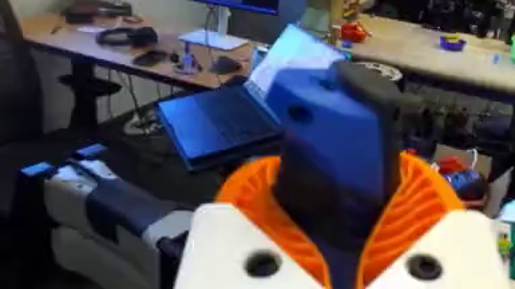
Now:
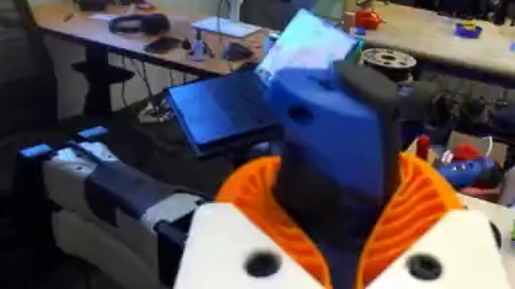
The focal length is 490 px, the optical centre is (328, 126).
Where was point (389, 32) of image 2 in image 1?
[375, 45]
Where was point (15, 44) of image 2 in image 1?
[1, 57]
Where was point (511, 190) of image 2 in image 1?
[496, 202]
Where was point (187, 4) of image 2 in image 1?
[175, 17]
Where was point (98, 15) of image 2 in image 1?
[85, 28]
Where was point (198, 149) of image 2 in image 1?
[189, 162]
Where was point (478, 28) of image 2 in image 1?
[461, 41]
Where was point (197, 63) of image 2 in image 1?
[185, 76]
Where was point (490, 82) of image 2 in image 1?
[473, 94]
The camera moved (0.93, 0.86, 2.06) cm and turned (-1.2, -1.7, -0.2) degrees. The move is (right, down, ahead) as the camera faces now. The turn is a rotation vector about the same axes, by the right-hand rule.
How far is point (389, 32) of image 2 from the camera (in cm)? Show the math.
Match in image 1: (375, 45)
Lens distortion: small
Without the rotation = (375, 45) rotated by (1.2, 1.7, 0.2) degrees = (390, 34)
Parallax in y = 34 − 32 = 2 px, too small to triangulate
Depth by eye ≈ 230.9 cm
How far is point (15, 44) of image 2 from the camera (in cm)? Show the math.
Match in image 1: (1, 57)
Lens distortion: small
Without the rotation = (1, 57) rotated by (1.2, 1.7, 0.2) degrees = (21, 47)
Parallax in x = 21 − 15 = 6 px, too small to triangulate
Depth by eye ≈ 173.9 cm
